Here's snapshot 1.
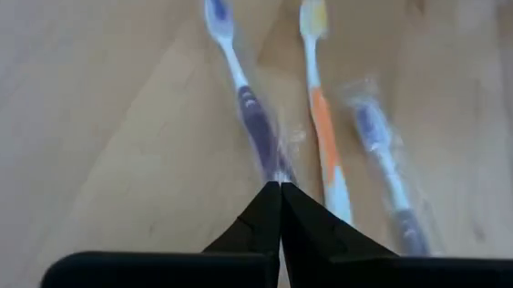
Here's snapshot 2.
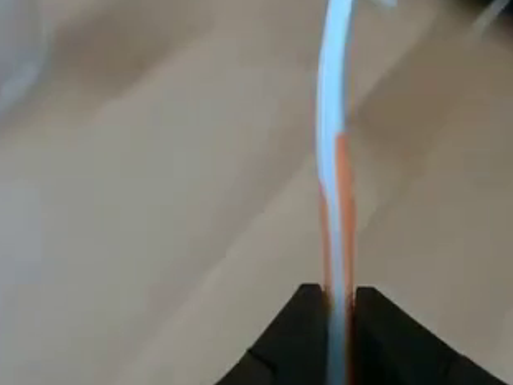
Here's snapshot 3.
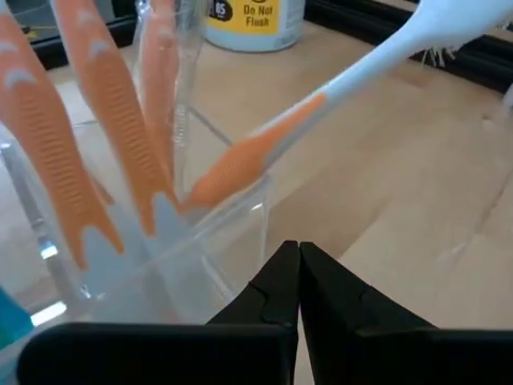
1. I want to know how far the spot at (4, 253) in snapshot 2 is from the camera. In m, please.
I'd estimate 0.215 meters.
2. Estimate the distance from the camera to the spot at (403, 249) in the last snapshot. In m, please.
Its depth is about 0.183 meters.
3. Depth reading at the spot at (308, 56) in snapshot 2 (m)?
Its depth is about 0.318 meters.
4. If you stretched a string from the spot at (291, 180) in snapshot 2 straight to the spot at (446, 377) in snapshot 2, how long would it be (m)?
That's roughly 0.210 meters.
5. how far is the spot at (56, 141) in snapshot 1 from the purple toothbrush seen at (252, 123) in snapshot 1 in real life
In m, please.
I get 0.092 meters.
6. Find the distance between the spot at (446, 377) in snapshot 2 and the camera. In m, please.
The spot at (446, 377) in snapshot 2 sits about 0.065 meters away.
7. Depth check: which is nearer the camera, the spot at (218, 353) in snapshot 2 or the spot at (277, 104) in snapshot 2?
The spot at (218, 353) in snapshot 2 is closer to the camera.
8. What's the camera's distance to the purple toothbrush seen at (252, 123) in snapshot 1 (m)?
Estimated at 0.159 meters.
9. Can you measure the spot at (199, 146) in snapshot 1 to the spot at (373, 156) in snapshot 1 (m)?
The distance is about 0.100 meters.
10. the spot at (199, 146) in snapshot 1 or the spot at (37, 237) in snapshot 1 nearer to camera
The spot at (37, 237) in snapshot 1 is nearer.
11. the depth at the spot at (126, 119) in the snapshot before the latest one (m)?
Depth: 0.260 meters.
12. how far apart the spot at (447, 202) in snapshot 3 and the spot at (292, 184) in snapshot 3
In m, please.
I get 0.096 meters.
